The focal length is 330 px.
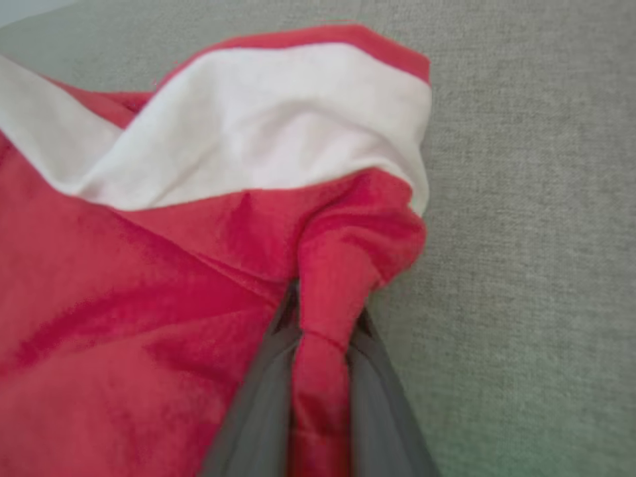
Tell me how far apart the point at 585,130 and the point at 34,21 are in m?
0.407

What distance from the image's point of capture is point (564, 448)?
76 mm

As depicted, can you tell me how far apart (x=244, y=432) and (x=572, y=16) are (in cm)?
17.6

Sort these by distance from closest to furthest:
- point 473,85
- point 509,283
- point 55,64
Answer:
point 509,283 < point 473,85 < point 55,64

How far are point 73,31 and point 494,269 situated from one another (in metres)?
0.315

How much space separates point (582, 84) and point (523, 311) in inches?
3.29

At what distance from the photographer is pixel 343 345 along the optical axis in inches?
2.80

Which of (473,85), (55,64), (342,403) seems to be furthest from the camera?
(55,64)

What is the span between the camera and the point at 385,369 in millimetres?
66

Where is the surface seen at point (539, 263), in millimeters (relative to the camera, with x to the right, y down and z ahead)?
(63, 7, 91)

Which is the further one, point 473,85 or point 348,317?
point 473,85

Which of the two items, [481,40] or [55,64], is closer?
[481,40]

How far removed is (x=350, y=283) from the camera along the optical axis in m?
0.077

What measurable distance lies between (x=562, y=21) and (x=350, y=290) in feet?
0.452

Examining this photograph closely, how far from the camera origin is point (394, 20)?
14.3cm

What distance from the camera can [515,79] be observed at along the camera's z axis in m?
0.115

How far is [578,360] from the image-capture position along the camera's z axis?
8.1 cm

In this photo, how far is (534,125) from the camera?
10.6 centimetres

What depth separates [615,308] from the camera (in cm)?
8.2

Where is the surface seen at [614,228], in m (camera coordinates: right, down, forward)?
(0.084, -0.003, 0.088)

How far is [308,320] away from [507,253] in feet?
0.206

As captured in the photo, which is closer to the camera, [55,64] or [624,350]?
[624,350]

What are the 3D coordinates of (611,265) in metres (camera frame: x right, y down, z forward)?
(0.081, 0.008, 0.085)
